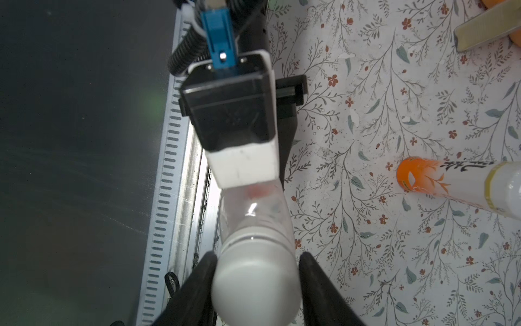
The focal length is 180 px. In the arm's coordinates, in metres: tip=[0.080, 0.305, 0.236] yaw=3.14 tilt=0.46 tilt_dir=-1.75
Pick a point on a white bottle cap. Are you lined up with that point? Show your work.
White bottle cap: pixel (254, 282)
Where the gripper would land: (259, 263)
Offset right in the picture: about -0.004 m
Offset up in the picture: about 0.005 m (as if seen from straight overhead; perspective puts the point's pixel below the landing spot)
Picture right, in the arm's axes = (cos(yaw), sin(yaw)) = (cos(3.14), sin(3.14)) = (-1.000, 0.002)
Picture up, in the arm's axes = (-sin(yaw), cos(yaw)) = (-0.002, -1.000)
Move = offset right * picture right + offset up * picture up = -0.004 * (-1.000, 0.002) + 0.005 * (-0.002, -1.000) = (0.004, -0.005) m
New position = tip + move = (0.080, 0.305) + (0.004, -0.005) = (0.084, 0.300) m
Length of the move = sqrt(0.004^2 + (-0.005)^2) = 0.006 m
Lined up (within 0.02 m)? 0.006 < 0.02, so yes
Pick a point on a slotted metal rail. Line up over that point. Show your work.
Slotted metal rail: pixel (164, 198)
Where the gripper would land: (259, 263)
Offset right in the picture: about -0.142 m
Offset up in the picture: about -0.013 m (as if seen from straight overhead; perspective puts the point's pixel above the landing spot)
Picture right, in the arm's axes = (cos(yaw), sin(yaw)) = (cos(3.14), sin(3.14)) = (-1.000, 0.002)
Picture up, in the arm's axes = (-sin(yaw), cos(yaw)) = (-0.002, -1.000)
Move = offset right * picture right + offset up * picture up = -0.142 * (-1.000, 0.002) + (-0.013) * (-0.002, -1.000) = (0.142, 0.013) m
New position = tip + move = (0.080, 0.305) + (0.142, 0.013) = (0.222, 0.318) m
Length of the move = sqrt(0.142^2 + 0.013^2) = 0.143 m
Lined up before moving (within 0.02 m)? 0.143 >= 0.02, so no
